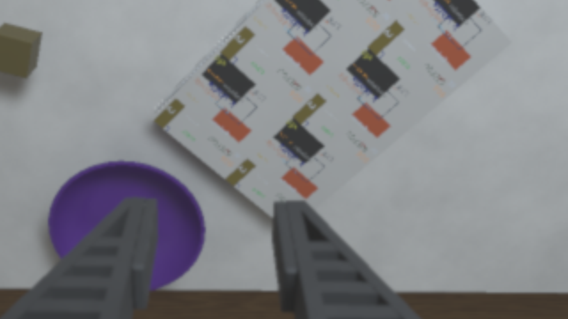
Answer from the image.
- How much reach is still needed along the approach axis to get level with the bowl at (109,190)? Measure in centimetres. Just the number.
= 25
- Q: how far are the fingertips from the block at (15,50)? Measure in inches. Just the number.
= 10
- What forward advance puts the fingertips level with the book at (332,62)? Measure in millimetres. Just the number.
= 247
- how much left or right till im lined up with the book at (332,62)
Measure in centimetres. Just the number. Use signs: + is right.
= +7
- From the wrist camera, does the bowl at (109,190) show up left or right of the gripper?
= left
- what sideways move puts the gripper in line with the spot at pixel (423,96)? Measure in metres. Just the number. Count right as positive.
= +0.13
